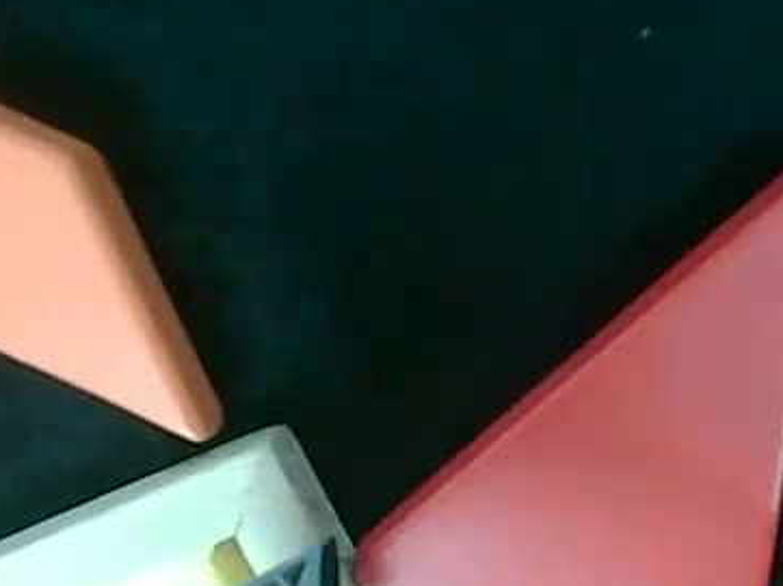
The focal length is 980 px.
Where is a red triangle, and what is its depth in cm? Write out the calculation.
Location: (621, 550)
Endpoints: (429, 482), (776, 535)
Size in pixels = √((776 − 429)² + (535 − 482)²) = 351 px
Real size ≈ 3.9 cm
Distance from the camera = focal length × real size / size in pixels = 980 × 3.9 / 351 = 10.9 cm
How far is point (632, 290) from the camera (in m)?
0.112
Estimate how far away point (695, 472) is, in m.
0.109
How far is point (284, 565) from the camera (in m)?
0.116
